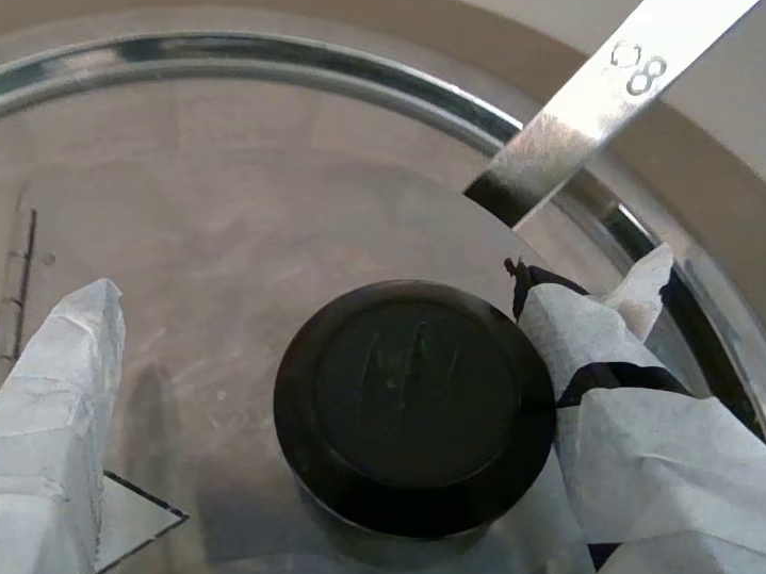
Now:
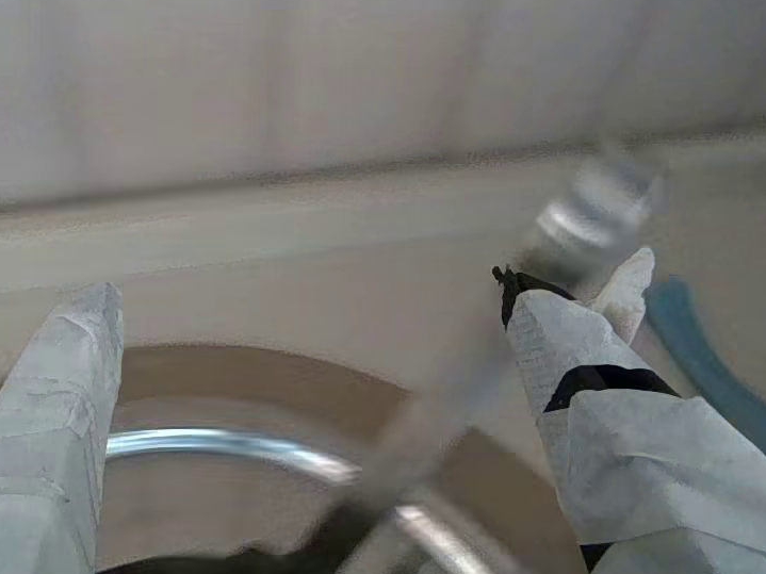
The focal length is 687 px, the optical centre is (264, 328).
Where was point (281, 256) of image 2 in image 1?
out of view
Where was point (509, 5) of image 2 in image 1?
out of view
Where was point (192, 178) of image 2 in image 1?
out of view
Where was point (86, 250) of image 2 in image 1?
out of view
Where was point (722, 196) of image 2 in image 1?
out of view
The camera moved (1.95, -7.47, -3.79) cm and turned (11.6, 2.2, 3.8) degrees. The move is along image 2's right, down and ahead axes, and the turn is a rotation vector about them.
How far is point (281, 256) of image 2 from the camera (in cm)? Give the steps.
Same point in image 1: out of view, so can't triangulate
Depth by eye ≈ 31.7 cm
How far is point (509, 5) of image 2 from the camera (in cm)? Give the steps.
Same point in image 1: out of view, so can't triangulate
Depth by eye ≈ 27.9 cm
